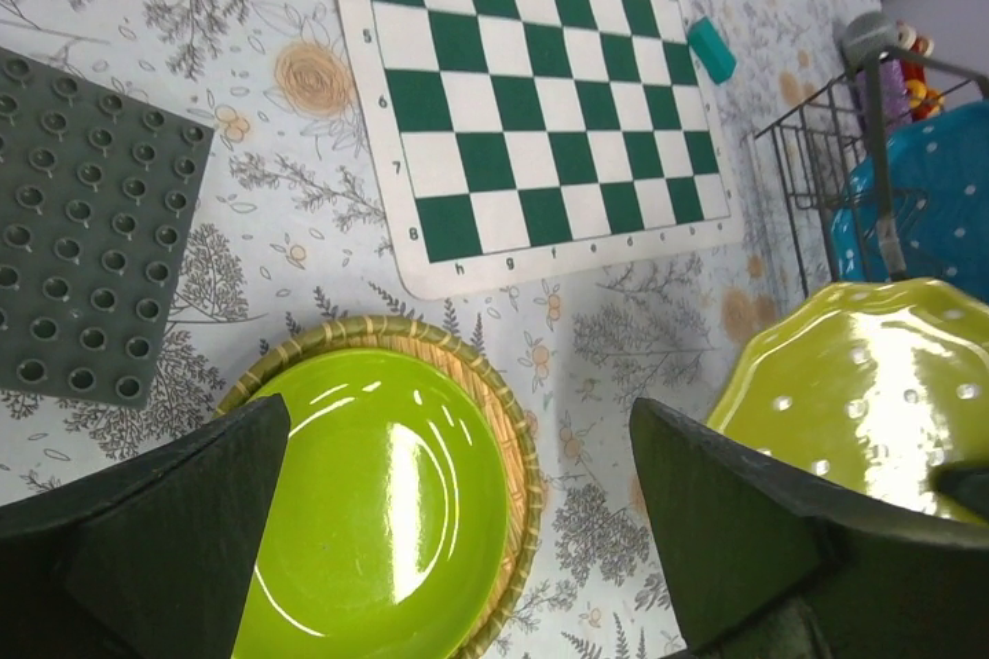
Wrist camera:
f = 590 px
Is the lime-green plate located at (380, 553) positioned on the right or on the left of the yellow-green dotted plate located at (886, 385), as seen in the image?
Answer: left
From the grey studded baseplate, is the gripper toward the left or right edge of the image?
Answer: right
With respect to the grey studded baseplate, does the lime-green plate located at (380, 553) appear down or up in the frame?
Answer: down
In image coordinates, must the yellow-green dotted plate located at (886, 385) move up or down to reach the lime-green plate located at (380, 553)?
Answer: down
